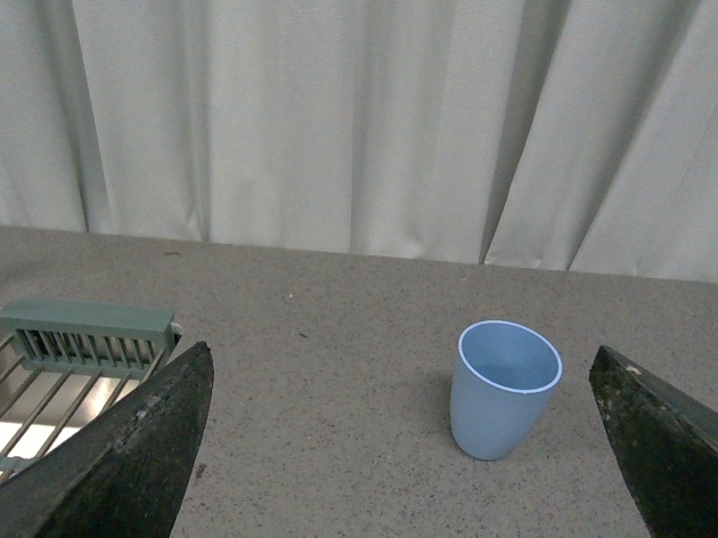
Along the camera's optical axis, how much farther is the point at 114,181 than the green-grey slatted rack at 86,339? 125 mm
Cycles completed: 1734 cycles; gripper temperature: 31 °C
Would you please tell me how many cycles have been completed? 1734 cycles
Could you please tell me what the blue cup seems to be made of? The blue cup seems to be made of smooth plastic.
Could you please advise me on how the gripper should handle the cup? Grip its sides gently and keep it upright
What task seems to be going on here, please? Possibly placing a cup in a rack
